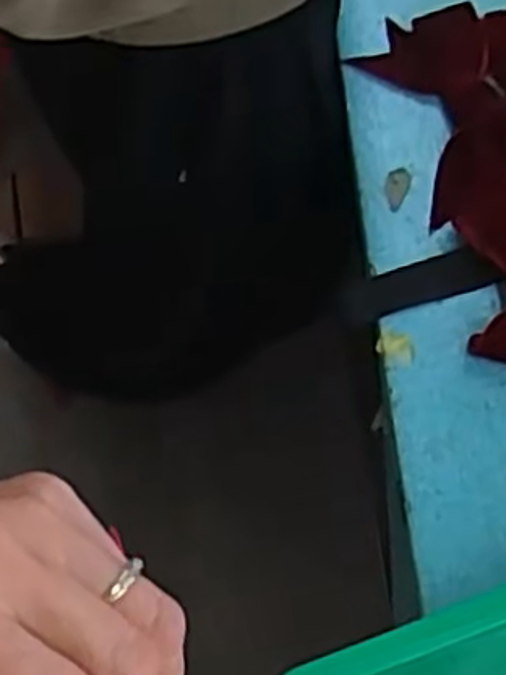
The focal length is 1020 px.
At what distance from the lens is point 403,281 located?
59.4cm

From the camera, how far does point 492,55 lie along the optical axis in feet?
2.085

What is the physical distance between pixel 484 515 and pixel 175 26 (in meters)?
0.302

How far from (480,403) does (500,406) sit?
11 mm

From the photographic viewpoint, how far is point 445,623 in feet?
1.466

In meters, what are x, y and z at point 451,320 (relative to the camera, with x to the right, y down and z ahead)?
(0.111, -0.008, 0.586)

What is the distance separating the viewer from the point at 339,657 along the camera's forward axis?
0.439 metres

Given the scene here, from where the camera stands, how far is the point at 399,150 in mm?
620

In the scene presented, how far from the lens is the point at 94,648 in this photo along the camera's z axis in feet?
0.778

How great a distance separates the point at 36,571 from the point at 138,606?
0.030m

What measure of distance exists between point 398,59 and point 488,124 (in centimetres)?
6.9

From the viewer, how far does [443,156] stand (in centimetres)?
61.5

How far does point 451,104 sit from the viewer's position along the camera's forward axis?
62.9 centimetres

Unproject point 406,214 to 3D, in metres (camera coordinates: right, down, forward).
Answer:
(0.088, -0.069, 0.607)

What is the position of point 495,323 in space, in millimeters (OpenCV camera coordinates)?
(133, -6, 579)

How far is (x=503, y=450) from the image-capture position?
0.562 meters
